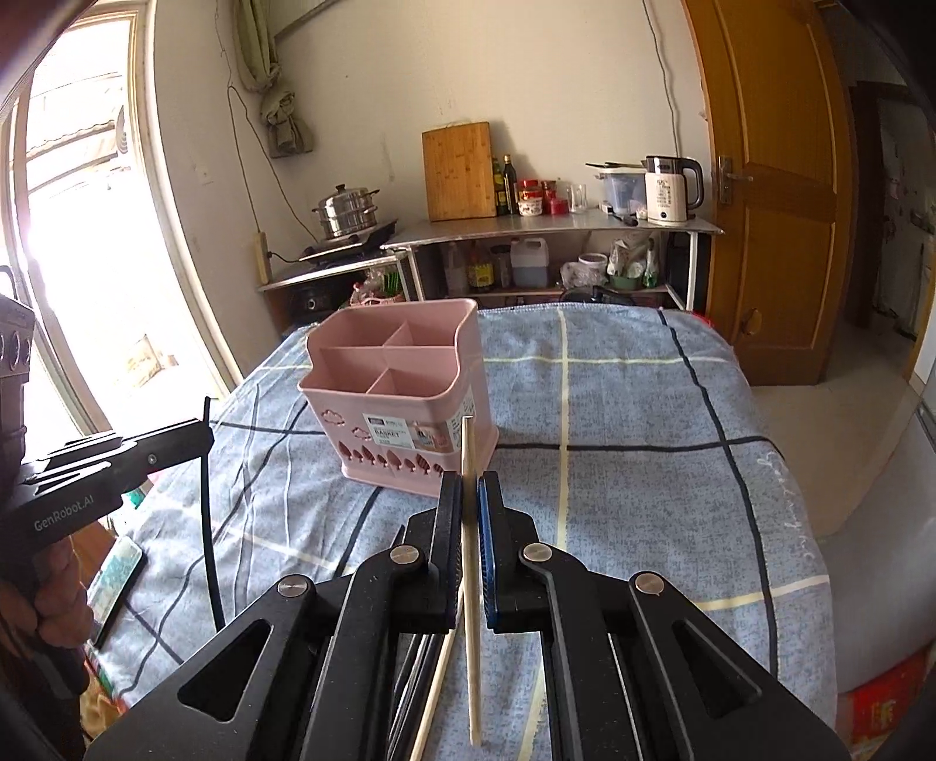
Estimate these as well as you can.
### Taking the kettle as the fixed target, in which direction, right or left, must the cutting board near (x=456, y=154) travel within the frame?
Right

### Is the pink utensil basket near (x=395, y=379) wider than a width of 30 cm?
No

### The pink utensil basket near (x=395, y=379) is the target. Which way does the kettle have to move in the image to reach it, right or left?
Left

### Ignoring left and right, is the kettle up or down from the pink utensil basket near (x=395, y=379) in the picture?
Up

